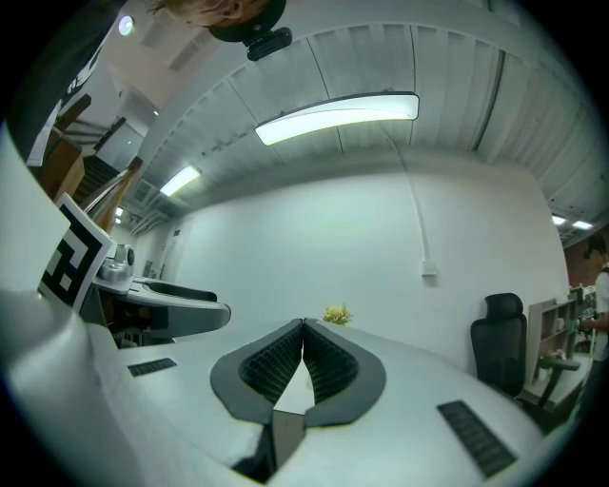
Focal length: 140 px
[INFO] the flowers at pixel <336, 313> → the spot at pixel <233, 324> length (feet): 3
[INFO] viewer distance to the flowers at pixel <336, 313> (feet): 2
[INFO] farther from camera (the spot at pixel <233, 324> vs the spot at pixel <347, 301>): spot at pixel <233, 324>
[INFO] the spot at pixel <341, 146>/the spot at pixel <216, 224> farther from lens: spot at pixel <216, 224>
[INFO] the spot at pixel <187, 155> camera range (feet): 5
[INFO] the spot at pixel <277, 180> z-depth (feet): 5
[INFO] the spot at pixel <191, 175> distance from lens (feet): 5
